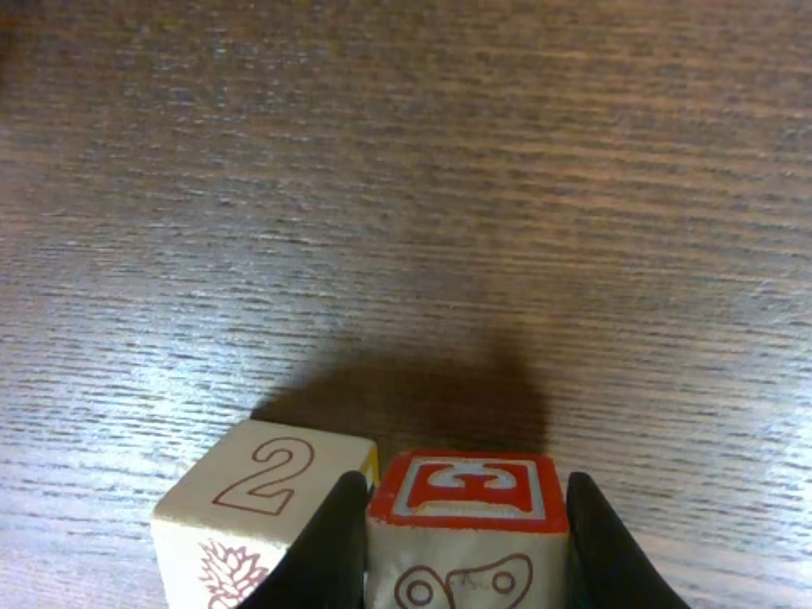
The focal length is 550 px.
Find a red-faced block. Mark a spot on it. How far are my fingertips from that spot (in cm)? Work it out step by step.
Where the fingertips would meet: pixel (464, 504), depth ~ 9.5 cm
Red-faced block: pixel (467, 521), depth ~ 7.6 cm
Forward = object depth - fingertip depth = 7.6 - 9.5 = -1.9 cm
Right of the fingertips ~ 0.1 cm
Down from the fingertips ~ -0.4 cm
Straight-line distance = sqrt(forward**2 + right**2 + down**2) = sqrt((-1.9)**2 + 0.1**2 + (-0.4)**2) = 1.9 cm
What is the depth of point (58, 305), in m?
0.12
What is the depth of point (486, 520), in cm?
7.6
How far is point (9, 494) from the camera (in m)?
0.14
